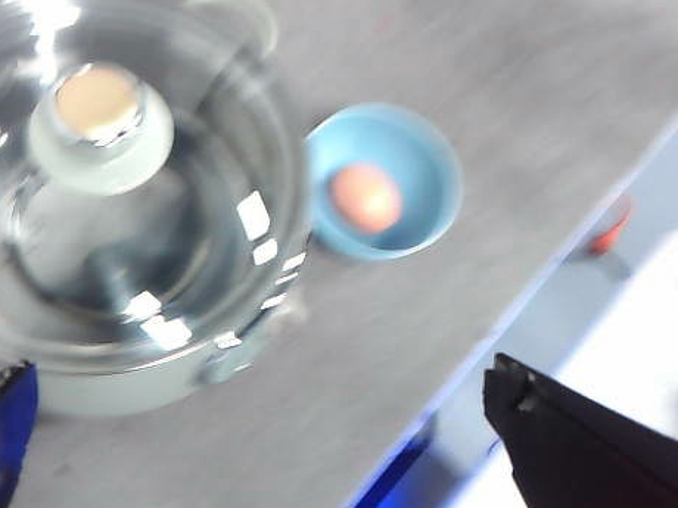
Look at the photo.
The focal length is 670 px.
the brown egg at pixel <366, 198> distance to camera (centimetres) ... 51.5
remaining fingertip advance to the lid at pixel <84, 173> (centimetres) ... 21.8
the lid at pixel <84, 173> left-right relation to gripper ... left
the brown egg at pixel <366, 198> offset left or right of the fingertips (centimetres; positive means right) ... +7.8
